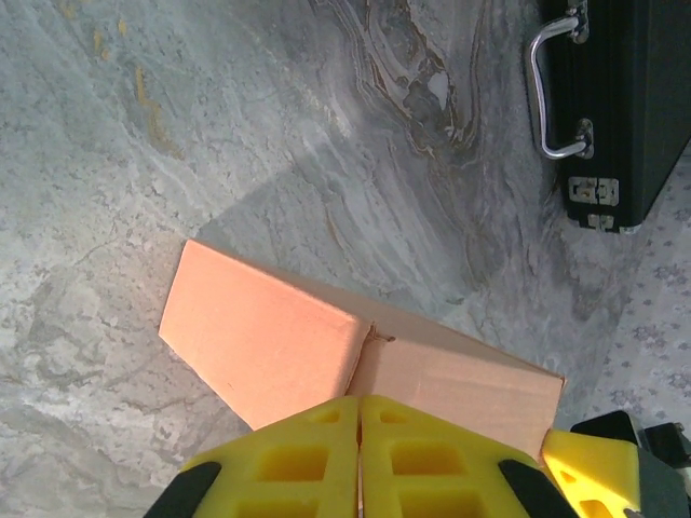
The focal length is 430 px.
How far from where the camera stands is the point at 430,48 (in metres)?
0.240

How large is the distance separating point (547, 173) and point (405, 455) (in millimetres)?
366

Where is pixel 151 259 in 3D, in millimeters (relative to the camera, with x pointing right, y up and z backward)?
(-75, 0, -159)

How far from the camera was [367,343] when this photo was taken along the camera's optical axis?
97 millimetres

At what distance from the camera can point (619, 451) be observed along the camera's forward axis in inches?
7.21

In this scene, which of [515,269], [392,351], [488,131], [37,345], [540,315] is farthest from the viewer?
[540,315]

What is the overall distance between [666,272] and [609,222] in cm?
47.1

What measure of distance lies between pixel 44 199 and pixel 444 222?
21.9cm

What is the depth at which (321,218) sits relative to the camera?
211 millimetres

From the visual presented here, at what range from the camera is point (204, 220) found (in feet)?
0.558

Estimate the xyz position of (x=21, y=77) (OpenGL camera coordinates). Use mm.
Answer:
(-97, 54, -123)

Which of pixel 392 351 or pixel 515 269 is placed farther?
pixel 515 269

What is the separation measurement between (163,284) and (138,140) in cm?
5.4

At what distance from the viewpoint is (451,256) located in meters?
0.298

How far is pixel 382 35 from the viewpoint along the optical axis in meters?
0.214

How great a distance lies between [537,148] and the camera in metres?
0.345

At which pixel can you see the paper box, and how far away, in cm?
[270,335], 11.5 cm

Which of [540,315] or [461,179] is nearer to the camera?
[461,179]
